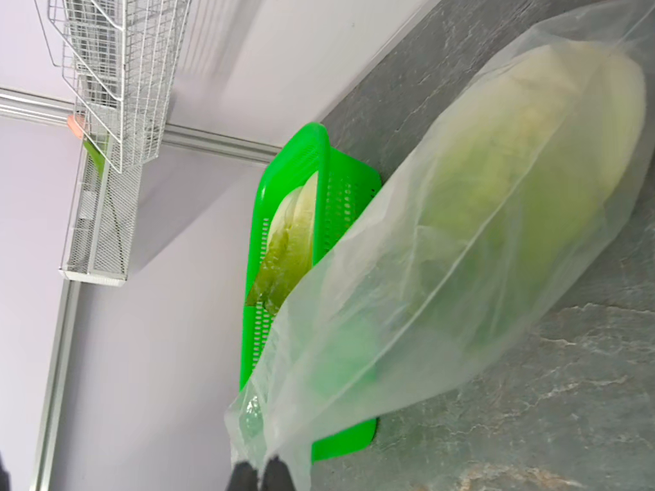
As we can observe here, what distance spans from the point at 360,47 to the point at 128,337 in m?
0.602

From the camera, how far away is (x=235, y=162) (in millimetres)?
901

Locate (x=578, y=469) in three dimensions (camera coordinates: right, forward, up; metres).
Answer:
(0.148, 0.293, -0.127)

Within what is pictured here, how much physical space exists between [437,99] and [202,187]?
0.543 meters

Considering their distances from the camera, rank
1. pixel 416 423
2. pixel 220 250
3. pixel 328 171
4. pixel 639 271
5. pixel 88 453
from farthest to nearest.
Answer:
pixel 220 250
pixel 88 453
pixel 328 171
pixel 416 423
pixel 639 271

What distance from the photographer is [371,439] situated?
478 mm

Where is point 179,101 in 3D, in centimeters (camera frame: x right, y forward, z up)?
(-26.8, 73.8, 24.1)

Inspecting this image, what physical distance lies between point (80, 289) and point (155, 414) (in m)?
0.257

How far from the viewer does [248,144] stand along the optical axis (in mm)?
888

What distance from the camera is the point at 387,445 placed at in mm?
460

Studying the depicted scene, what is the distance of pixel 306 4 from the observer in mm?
525

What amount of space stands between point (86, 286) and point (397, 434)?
1.967 ft

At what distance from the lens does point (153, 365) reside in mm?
769

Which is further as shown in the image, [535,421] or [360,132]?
[360,132]

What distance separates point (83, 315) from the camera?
73.1 cm

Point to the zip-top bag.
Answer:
[403, 269]

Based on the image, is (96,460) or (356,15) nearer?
(356,15)

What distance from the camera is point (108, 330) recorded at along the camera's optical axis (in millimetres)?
745
